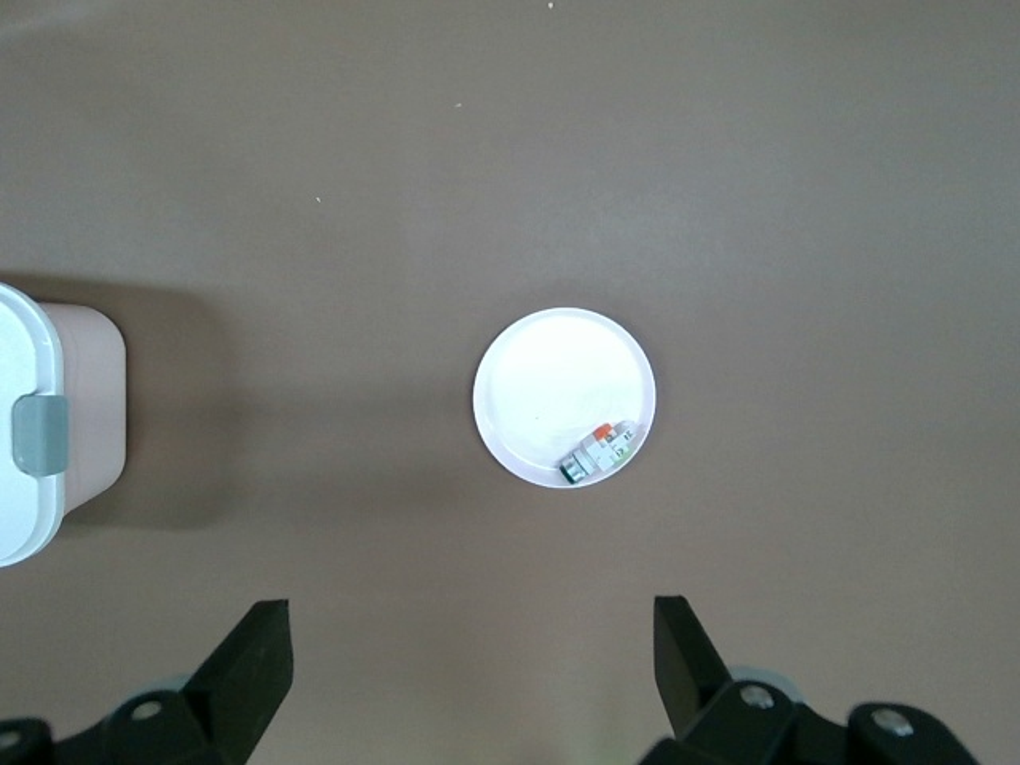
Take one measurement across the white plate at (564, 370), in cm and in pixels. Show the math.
True span ≈ 18.3 cm
Opposite edges: (474, 397), (654, 397)
Span in the image = 654 − 474 = 180 px
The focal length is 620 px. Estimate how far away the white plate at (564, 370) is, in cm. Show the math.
Depth = focal length × true span / span in the image = 620 × 18.3 / 180 = 63.0 cm
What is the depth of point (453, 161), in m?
0.610
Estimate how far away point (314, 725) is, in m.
0.688
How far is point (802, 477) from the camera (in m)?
0.649
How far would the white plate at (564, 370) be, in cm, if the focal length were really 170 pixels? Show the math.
Depth = focal length × true span / span in the image = 170 × 18.3 / 180 = 17.3 cm
